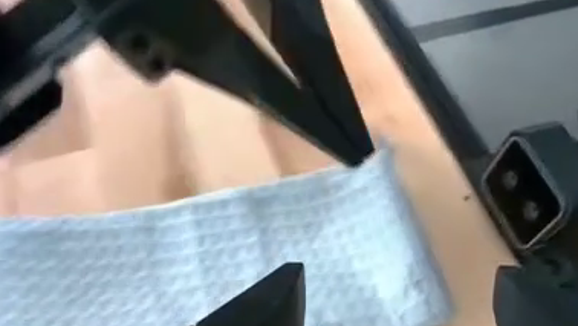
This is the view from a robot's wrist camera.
Range to the spot at (110, 264)? (Unit: cm) Answer: around 22.6 centimeters
Range to the spot at (321, 309)? (Unit: cm) Answer: around 20.7 centimeters
Range to the spot at (537, 58)? (Unit: cm) Answer: around 178.9 centimeters
Range to the spot at (106, 231)? (Unit: cm) Answer: around 23.6 centimeters
Range to the spot at (311, 135)? (Unit: cm) Answer: around 15.9 centimeters
Range to the spot at (535, 291)? (Unit: cm) Answer: around 8.3 centimeters
please estimate depth for the spot at (46, 195)
(Unit: cm) Answer: around 26.9 centimeters
Q: distance between the spot at (535, 291) and the spot at (46, 195)? (Unit: cm) Answer: around 25.0 centimeters
